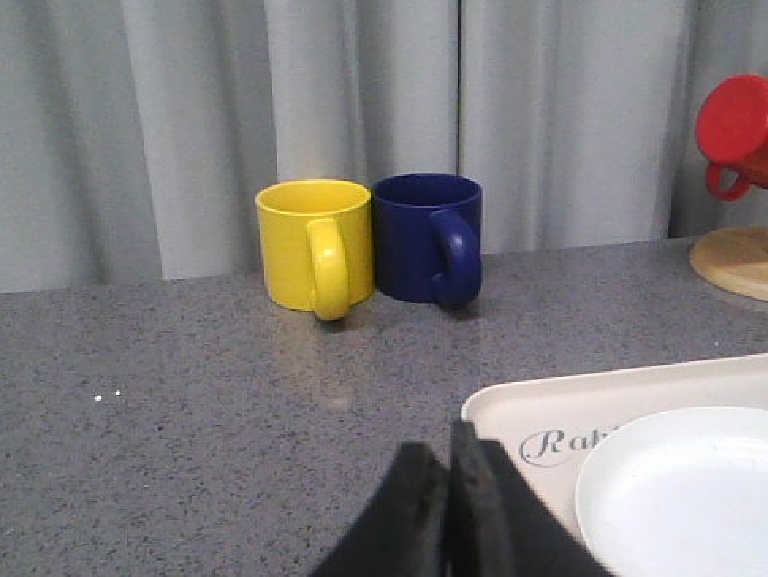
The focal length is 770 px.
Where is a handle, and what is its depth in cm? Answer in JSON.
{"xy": [330, 294], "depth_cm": 55.2}
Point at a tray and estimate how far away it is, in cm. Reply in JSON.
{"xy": [548, 422], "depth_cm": 46.4}
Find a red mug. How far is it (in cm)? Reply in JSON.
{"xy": [767, 132], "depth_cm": 53.3}
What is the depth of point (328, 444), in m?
0.45
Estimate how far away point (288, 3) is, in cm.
58.1
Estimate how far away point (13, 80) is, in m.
0.58
